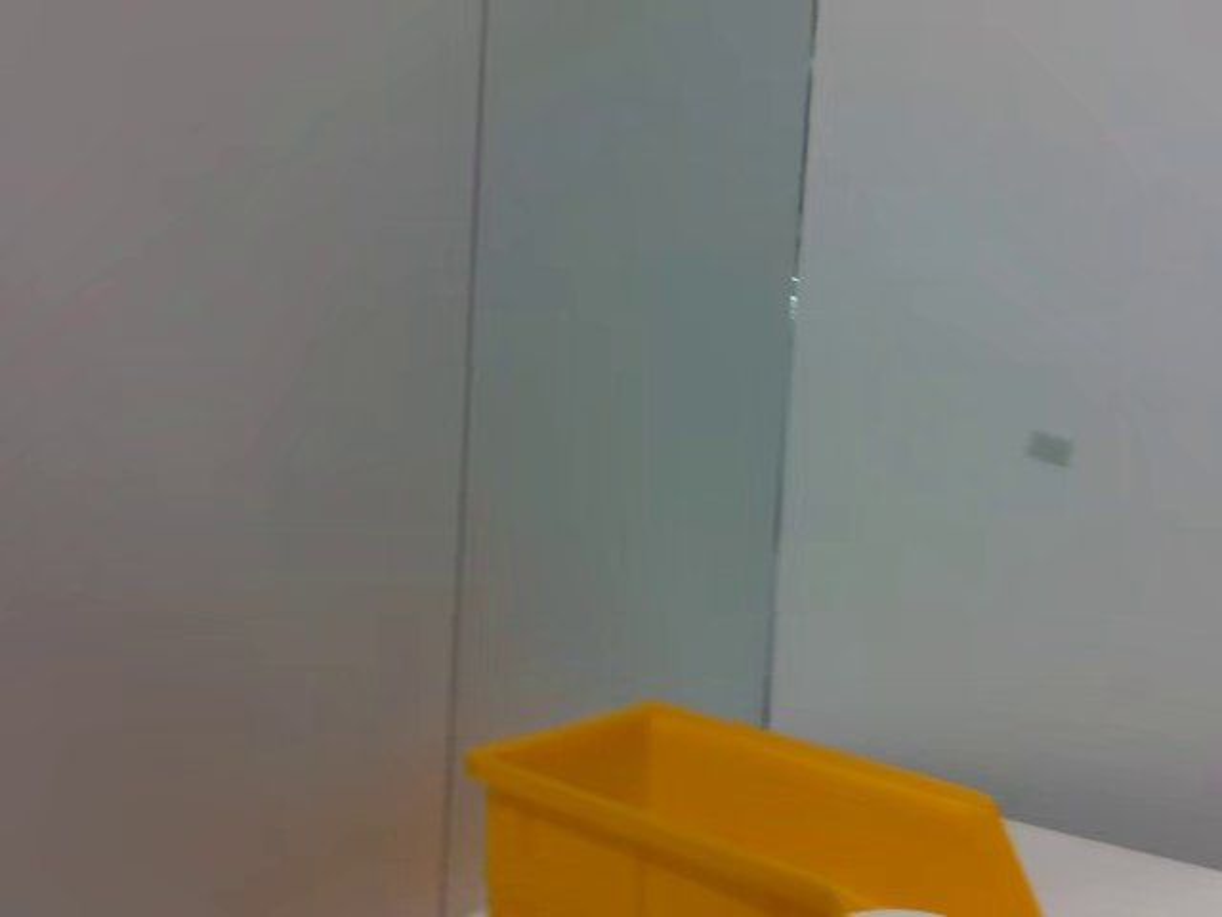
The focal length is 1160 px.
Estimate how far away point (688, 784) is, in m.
0.593
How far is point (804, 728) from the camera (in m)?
0.945
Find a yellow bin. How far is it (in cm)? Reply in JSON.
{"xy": [787, 839], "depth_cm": 55.9}
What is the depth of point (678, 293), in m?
0.769
